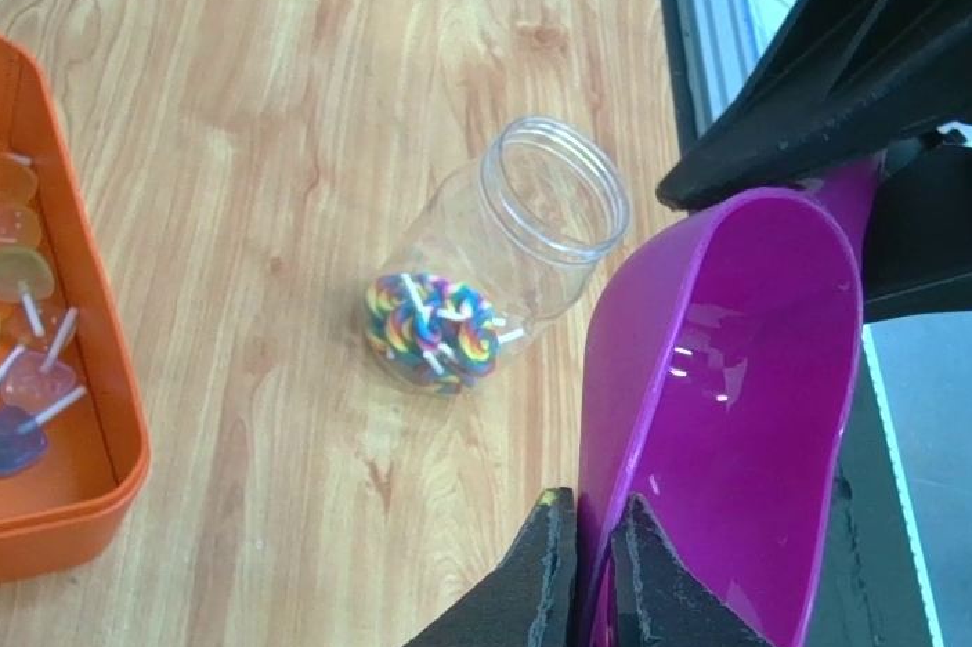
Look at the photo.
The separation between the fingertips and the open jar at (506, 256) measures 236 mm.
